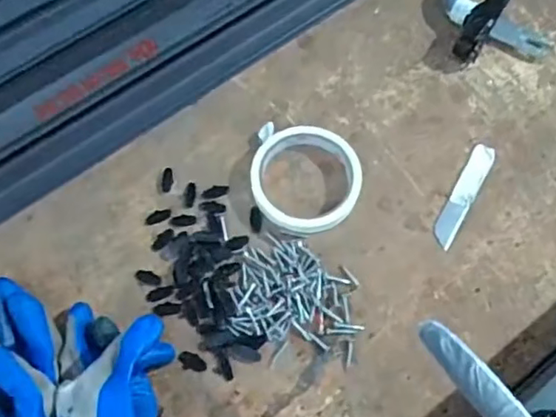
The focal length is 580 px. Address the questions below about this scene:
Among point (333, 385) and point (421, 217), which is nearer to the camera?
point (333, 385)

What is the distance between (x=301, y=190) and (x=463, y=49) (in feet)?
0.67

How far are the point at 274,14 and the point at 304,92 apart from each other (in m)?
0.09

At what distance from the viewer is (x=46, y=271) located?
1.561ft

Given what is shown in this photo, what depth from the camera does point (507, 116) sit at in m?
0.54

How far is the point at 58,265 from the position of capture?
0.48 m

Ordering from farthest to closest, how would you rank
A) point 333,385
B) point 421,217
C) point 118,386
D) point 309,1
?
point 309,1 > point 421,217 > point 333,385 > point 118,386

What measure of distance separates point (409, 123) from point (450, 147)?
0.04m

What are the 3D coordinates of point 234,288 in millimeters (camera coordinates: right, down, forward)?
(-36, 66, 474)

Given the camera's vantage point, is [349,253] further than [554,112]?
No

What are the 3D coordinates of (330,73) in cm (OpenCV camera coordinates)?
(5.0, -12.9, 54.9)

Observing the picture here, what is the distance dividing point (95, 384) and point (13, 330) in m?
0.08

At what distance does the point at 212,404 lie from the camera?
0.45 metres

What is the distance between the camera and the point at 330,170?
51.7cm

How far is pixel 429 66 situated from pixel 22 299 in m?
0.41

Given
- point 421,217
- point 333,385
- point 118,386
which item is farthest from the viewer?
point 421,217

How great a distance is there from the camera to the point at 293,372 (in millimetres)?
455

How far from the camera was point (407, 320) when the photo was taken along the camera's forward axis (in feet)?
1.54

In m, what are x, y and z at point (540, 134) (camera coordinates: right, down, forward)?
(0.242, -0.068, 0.530)

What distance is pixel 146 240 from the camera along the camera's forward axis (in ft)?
1.60

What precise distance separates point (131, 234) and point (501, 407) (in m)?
0.31

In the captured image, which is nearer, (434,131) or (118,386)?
(118,386)

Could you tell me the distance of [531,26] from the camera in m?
0.57
